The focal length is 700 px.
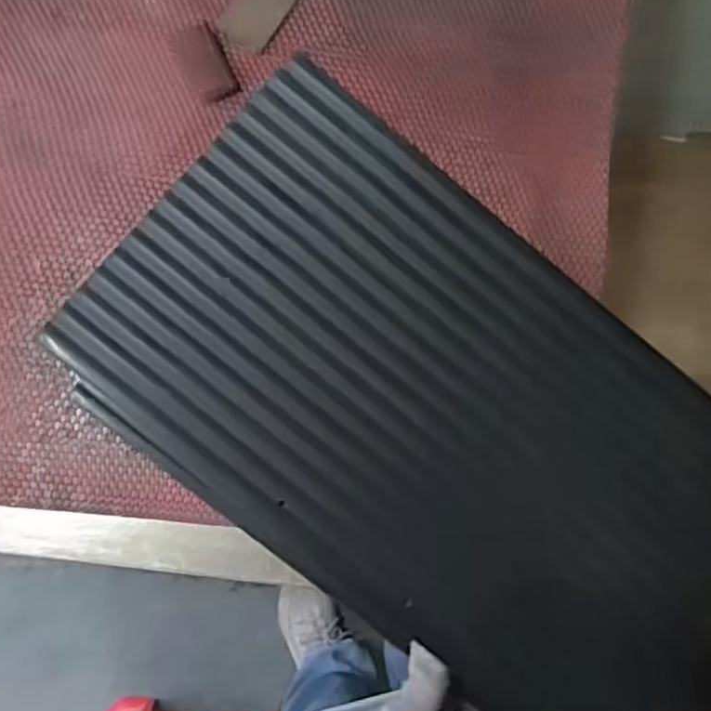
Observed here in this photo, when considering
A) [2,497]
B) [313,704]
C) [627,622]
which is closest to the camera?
[627,622]

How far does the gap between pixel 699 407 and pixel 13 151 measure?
537 mm

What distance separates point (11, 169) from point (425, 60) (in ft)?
1.109

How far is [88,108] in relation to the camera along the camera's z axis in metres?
0.584

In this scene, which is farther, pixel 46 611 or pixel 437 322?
pixel 46 611

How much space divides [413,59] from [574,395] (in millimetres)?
323

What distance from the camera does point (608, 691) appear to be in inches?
16.41

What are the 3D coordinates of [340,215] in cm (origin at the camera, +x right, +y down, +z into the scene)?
(-0.8, -8.7, 45.1)

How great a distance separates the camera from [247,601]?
4.073 feet

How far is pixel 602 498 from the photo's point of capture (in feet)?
1.428

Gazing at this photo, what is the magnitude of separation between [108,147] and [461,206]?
0.978 ft

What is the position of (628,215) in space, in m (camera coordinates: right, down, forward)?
(0.486, -0.247, 1.237)

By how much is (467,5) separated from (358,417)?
0.377 metres

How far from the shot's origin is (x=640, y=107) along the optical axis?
4.380ft

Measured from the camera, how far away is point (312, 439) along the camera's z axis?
16.90 inches

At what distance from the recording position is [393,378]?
0.438m

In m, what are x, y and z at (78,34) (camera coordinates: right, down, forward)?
(-0.215, -0.249, 0.585)

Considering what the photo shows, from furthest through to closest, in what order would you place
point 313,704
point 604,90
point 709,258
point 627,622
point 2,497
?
1. point 709,258
2. point 313,704
3. point 604,90
4. point 2,497
5. point 627,622

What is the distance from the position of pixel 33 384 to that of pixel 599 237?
454mm

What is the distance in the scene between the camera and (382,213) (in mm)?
453

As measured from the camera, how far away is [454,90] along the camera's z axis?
0.594 m

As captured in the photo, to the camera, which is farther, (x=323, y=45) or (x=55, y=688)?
(x=55, y=688)

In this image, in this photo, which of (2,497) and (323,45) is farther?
(323,45)
